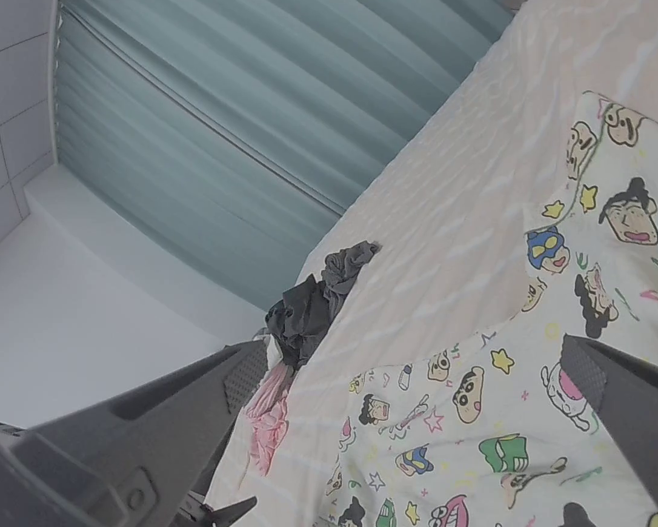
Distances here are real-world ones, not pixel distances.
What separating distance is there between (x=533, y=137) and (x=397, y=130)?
1167 mm

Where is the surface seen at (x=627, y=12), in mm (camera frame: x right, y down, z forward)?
(257, -211, 134)

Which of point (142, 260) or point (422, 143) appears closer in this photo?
point (422, 143)

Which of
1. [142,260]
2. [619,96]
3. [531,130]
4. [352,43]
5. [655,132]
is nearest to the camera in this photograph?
[655,132]

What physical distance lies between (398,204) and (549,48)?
57.8 cm

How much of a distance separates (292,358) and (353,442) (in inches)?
19.40

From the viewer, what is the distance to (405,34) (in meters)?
1.054

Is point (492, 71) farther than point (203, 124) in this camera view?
No

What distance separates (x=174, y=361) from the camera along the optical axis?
2812 millimetres

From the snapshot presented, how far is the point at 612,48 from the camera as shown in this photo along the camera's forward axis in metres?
0.148

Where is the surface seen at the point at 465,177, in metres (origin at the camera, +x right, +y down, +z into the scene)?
(0.251, -0.154, 0.526)

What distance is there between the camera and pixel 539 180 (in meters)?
0.293

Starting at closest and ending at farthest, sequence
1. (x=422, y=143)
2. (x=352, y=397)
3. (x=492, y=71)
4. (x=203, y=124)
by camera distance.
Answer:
(x=352, y=397), (x=492, y=71), (x=422, y=143), (x=203, y=124)

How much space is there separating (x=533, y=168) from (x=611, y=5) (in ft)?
0.691

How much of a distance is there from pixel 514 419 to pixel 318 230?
1.886m

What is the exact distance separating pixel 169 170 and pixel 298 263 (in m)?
1.139

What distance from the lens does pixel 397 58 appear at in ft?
3.737

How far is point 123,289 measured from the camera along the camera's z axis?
2763 millimetres

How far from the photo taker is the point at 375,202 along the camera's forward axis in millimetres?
1092

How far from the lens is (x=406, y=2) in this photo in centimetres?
95.3

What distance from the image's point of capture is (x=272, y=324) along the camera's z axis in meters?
0.899

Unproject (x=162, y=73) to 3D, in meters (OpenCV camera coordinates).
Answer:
(-1.035, -1.023, 1.565)

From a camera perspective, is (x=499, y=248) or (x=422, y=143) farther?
(x=422, y=143)
